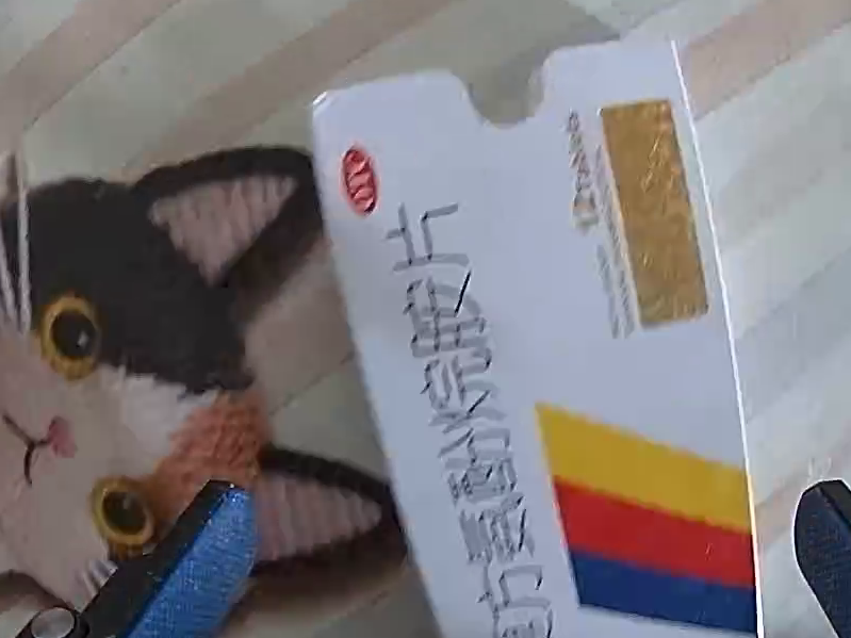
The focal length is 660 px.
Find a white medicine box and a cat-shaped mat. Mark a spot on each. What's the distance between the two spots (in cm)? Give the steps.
White medicine box: pixel (551, 359), depth ≈ 11.6 cm
Cat-shaped mat: pixel (17, 339), depth ≈ 10.8 cm
Gap across the image ≈ 11.3 cm
Depth gap = 11.6 - 10.8 = 0.8 cm
Distance = sqrt(gap across the image^2 + depth gap^2) = sqrt(11.3^2 + 0.8^2) = 11.3 cm
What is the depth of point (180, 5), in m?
0.112
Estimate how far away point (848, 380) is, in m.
0.145
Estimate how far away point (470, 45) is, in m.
0.125
